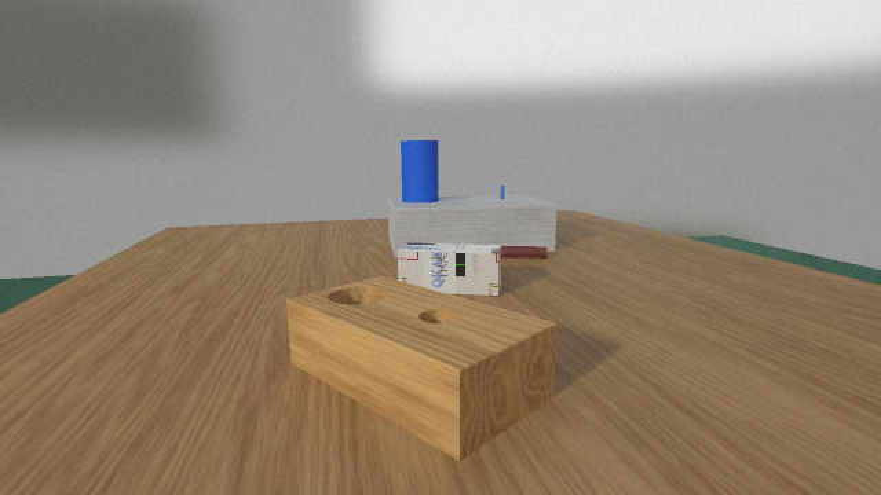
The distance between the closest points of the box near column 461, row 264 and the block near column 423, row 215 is 8.6 cm.
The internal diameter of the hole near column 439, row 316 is 1.8 cm.
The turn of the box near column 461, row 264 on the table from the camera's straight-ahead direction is 79 deg.
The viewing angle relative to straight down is 78 deg.
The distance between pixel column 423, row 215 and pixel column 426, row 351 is 29.6 cm.
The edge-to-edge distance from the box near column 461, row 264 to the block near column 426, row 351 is 7.5 cm.
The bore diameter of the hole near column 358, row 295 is 2.9 cm.
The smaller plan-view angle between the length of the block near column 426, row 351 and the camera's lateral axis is 44 deg.
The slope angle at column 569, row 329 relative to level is 0 deg.
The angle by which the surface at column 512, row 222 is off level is 90 deg.
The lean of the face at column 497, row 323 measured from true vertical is 90 deg.
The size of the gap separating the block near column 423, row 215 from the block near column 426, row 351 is 18.8 cm.
